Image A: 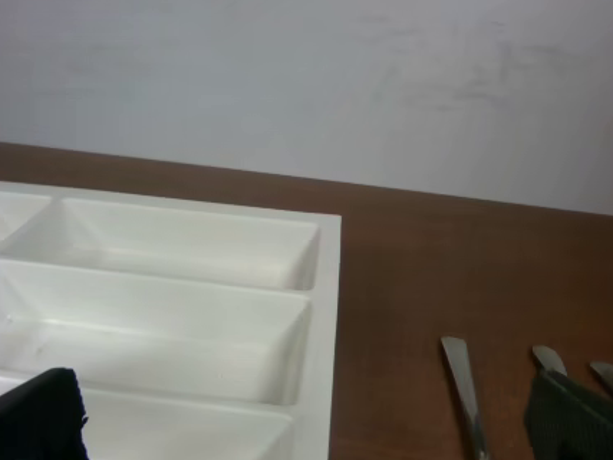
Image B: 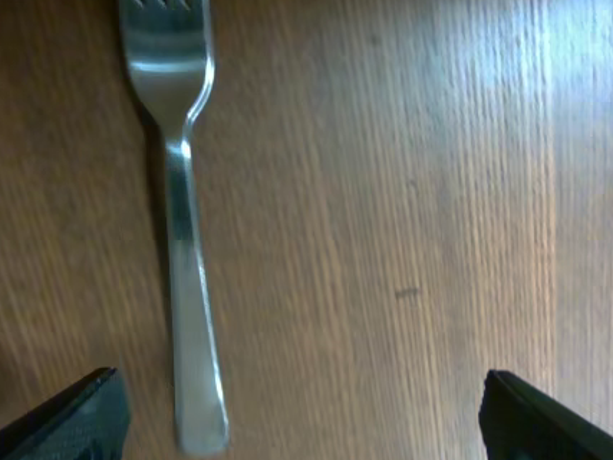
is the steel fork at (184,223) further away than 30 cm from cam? No.
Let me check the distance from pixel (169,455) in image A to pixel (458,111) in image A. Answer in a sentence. I'd say 48.6 cm.
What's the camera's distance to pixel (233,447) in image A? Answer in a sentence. Pixel (233,447) in image A sits about 24.7 cm away.
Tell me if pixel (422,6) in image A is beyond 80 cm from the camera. No.
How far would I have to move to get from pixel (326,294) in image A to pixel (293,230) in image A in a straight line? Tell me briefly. Roughly 10.7 cm in a straight line.
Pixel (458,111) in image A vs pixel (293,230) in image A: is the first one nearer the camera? No.
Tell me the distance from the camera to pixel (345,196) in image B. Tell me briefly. About 16.9 cm.
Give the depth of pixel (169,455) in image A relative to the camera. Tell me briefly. Around 25.3 cm.
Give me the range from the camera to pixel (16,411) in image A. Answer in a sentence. Its depth is about 7.4 cm.
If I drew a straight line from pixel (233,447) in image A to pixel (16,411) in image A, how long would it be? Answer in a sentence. They're about 19.2 cm apart.
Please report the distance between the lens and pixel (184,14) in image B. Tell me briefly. 14.1 cm from the camera.
